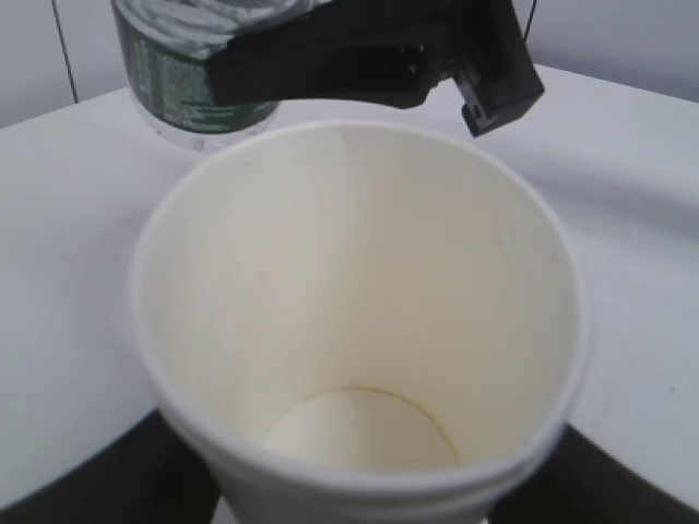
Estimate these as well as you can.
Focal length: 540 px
> is the camera less than 80 cm away from the spot at (542, 130)
Yes
> Which is closer: the spot at (72, 467), the spot at (595, 251)?
The spot at (72, 467)
> Find the distance between the spot at (40, 57) and the spot at (542, 130). Give it in cm.
About 39.4 cm
> What's the camera's distance to the spot at (427, 103)? Give it in cm.
About 48.3 cm
> Is the spot at (32, 111) out past 60 cm from the camera?
No
> What's the z-distance of the spot at (40, 57) from the camera? Give it in cm.
About 39.8 cm
> What distance is the spot at (19, 43) from the camera at? Give it in cm.
About 38.1 cm
